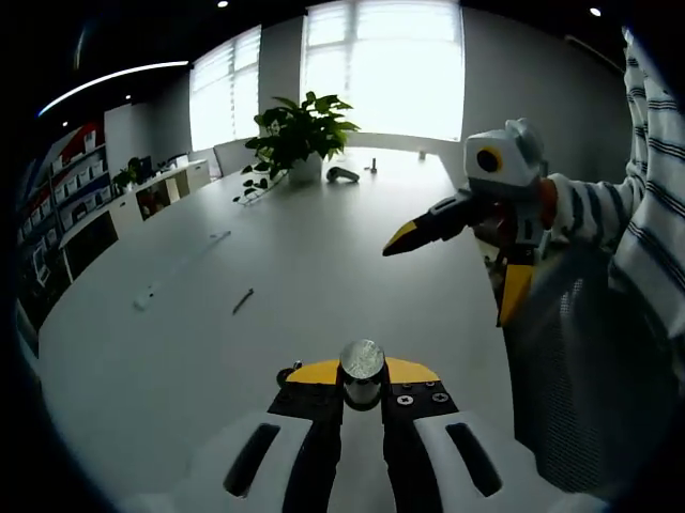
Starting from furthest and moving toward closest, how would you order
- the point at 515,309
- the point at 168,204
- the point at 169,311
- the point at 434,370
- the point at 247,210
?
the point at 168,204 → the point at 247,210 → the point at 169,311 → the point at 434,370 → the point at 515,309

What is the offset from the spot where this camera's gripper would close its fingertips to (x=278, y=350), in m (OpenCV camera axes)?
(-0.097, 0.046, 0.124)

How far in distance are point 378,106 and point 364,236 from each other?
2.17 meters

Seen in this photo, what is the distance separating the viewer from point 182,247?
0.43m

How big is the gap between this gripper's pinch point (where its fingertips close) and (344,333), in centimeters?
15.3

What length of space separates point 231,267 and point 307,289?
0.16 metres

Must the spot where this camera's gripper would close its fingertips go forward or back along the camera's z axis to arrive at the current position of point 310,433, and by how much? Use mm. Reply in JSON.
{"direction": "back", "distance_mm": 63}

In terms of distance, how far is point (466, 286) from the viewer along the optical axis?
33.4cm

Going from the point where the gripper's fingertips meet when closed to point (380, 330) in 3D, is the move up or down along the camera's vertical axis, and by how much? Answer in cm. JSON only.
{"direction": "down", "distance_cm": 2.7}

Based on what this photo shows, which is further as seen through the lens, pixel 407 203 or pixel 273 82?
pixel 273 82

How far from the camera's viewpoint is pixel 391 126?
2.05 m

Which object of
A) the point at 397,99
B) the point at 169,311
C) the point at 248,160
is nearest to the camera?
the point at 169,311

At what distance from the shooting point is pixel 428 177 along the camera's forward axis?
3.016 feet

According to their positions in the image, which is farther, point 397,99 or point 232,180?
point 397,99

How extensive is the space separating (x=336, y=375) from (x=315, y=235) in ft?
1.29

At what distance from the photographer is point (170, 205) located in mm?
716

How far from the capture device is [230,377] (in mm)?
200

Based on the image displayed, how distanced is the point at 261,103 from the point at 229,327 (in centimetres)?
290.5

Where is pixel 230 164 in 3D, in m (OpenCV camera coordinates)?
(-0.896, -0.679, 1.294)

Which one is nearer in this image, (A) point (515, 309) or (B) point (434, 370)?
(A) point (515, 309)

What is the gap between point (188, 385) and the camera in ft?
0.59

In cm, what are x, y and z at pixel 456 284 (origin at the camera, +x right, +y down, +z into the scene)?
(15.6, 3.8, 33.9)

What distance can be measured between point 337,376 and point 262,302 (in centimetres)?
24.6

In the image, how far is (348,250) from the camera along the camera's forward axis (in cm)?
41.7

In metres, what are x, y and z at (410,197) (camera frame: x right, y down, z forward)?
(0.163, -0.202, 0.683)

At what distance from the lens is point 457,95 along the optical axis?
5.438ft

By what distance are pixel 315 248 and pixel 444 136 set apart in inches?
86.68
